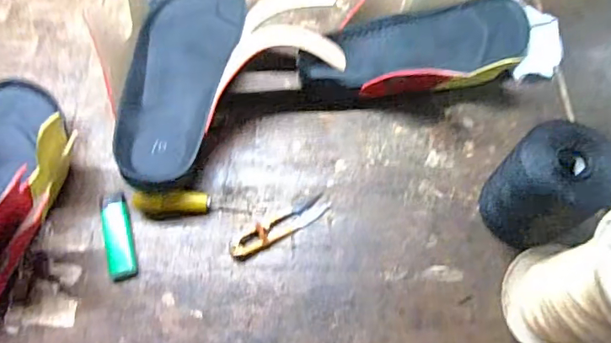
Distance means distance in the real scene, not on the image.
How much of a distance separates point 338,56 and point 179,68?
0.554 feet

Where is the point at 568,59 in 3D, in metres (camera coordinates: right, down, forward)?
(0.820, -0.350, 1.469)

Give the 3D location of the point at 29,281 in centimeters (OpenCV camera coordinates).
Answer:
(-25.0, 9.9, 42.3)

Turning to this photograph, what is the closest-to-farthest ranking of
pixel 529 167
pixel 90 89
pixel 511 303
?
1. pixel 529 167
2. pixel 511 303
3. pixel 90 89

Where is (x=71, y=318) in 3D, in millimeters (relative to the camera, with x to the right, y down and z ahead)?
(-205, 128, 409)

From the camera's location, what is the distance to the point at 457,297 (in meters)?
0.425

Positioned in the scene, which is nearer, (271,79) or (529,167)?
(529,167)

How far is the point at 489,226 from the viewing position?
0.448m

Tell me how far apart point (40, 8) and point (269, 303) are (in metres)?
0.453

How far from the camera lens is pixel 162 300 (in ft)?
1.366

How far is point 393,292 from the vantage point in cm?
42.5

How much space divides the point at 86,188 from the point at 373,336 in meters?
0.312

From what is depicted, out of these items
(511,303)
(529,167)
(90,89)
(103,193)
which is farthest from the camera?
(90,89)

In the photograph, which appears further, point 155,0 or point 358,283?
point 155,0

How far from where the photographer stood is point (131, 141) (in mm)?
443

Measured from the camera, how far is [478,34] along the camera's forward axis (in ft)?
1.773

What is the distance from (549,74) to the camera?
528 millimetres

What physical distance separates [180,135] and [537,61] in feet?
1.331

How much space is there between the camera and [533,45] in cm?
54.6

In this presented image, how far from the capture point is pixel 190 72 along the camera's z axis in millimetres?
493

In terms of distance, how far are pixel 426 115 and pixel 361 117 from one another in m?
0.070

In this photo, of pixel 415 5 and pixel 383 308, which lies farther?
pixel 415 5

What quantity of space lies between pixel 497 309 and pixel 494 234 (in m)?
0.068
